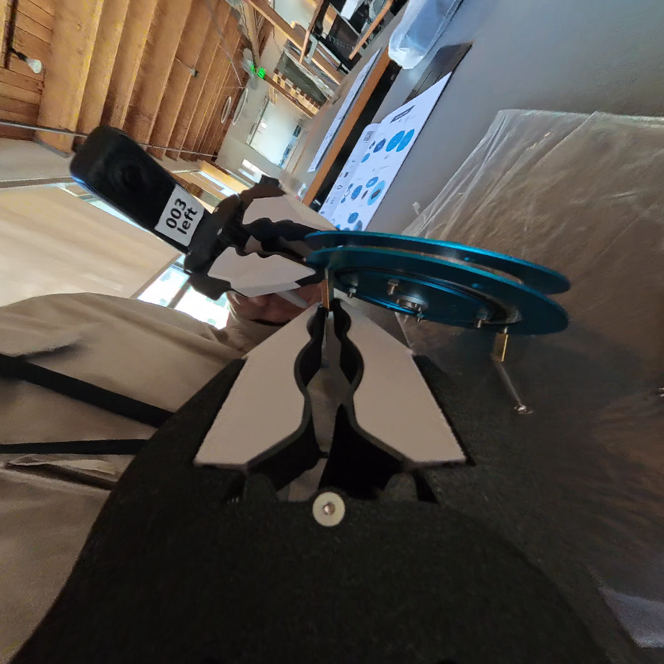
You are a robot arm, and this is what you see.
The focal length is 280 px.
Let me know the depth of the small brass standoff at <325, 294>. 5.4 inches
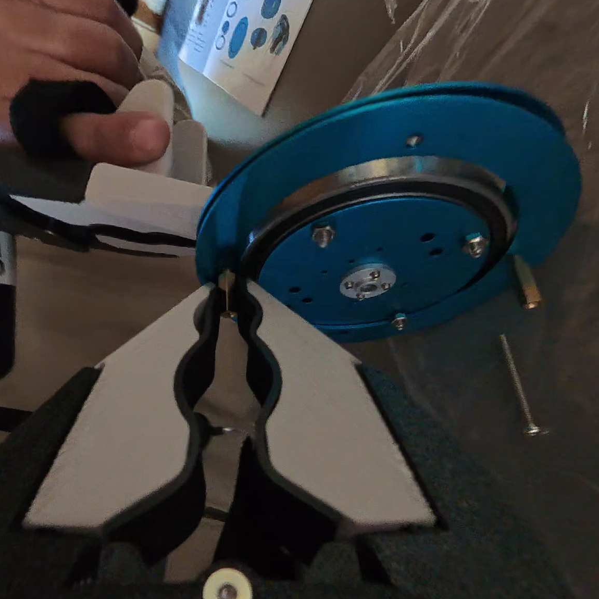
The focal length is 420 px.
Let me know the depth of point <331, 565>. 2.2 inches
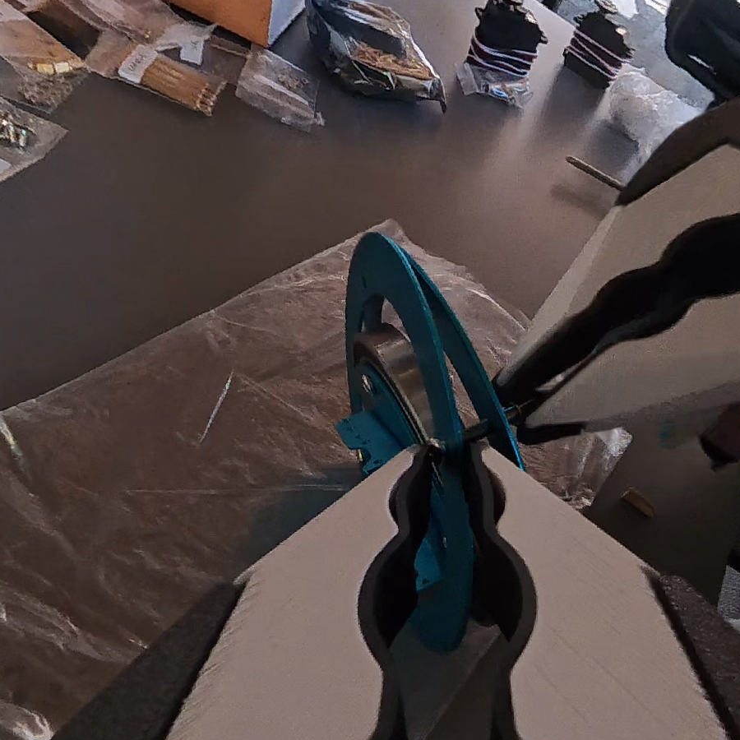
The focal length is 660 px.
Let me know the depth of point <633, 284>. 6.5 inches
